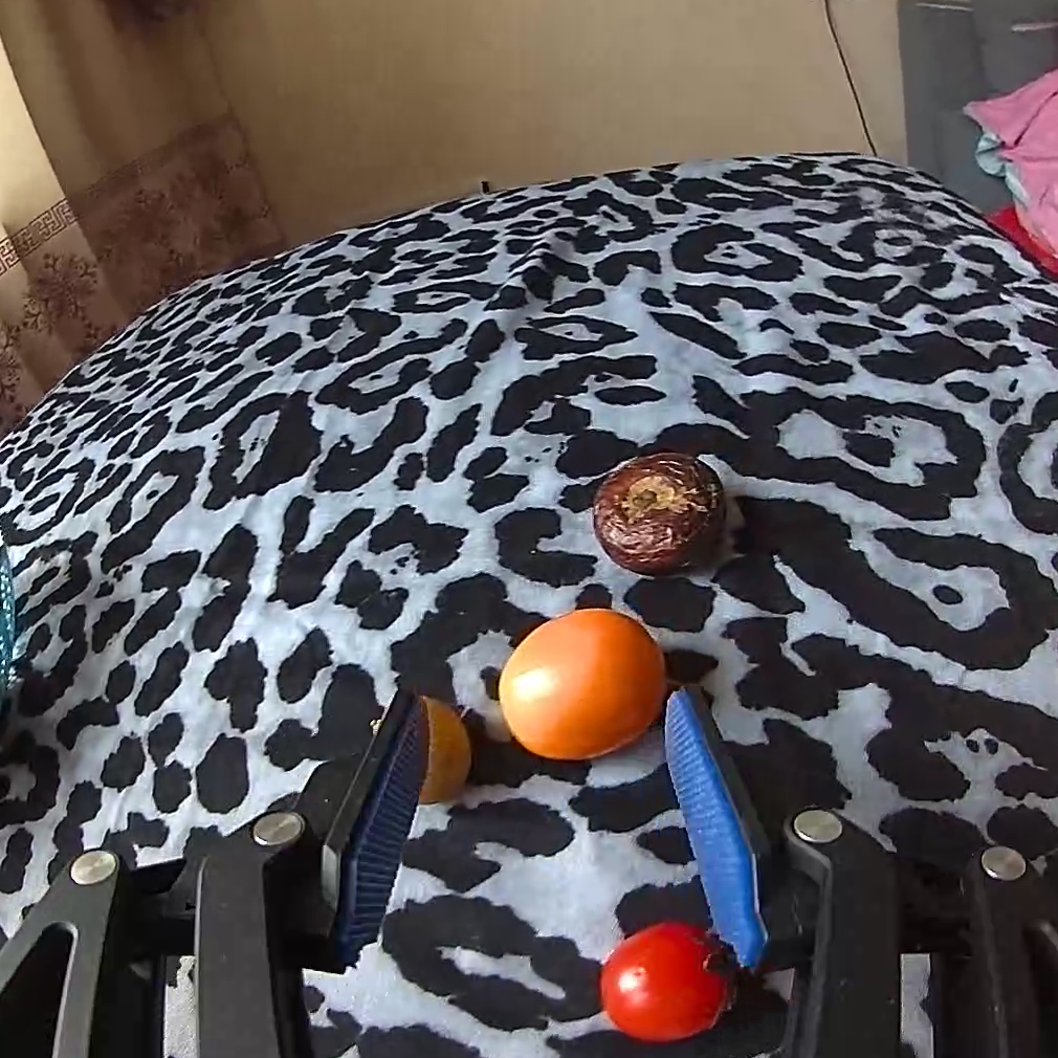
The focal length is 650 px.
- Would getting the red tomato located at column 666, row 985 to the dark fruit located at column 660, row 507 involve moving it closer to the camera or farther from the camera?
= farther
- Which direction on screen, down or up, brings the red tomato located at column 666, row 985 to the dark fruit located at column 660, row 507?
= up
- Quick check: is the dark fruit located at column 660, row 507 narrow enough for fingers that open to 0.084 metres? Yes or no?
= Yes
